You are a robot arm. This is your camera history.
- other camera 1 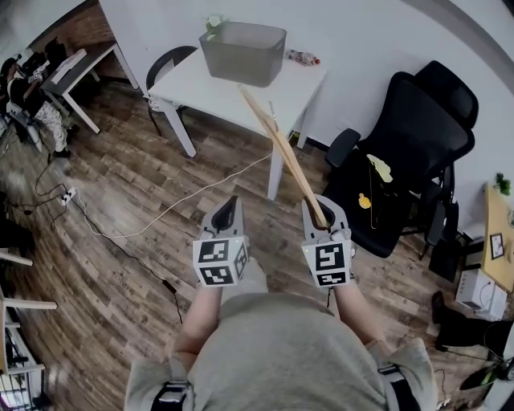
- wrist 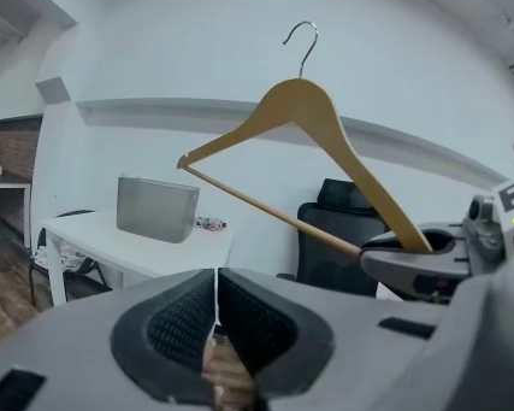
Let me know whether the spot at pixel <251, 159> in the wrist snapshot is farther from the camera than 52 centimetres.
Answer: Yes.
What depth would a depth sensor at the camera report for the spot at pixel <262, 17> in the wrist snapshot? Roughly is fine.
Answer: 77 centimetres.
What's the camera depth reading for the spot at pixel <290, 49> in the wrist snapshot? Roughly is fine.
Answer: 81 centimetres.
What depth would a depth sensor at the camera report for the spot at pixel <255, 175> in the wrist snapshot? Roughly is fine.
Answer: 104 centimetres.
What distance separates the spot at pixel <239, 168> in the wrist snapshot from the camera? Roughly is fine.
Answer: 103 centimetres.
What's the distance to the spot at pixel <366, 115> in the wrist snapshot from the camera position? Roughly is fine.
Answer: 88 centimetres.
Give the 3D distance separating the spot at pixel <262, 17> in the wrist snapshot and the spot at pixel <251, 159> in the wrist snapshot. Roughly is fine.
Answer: 90 centimetres.
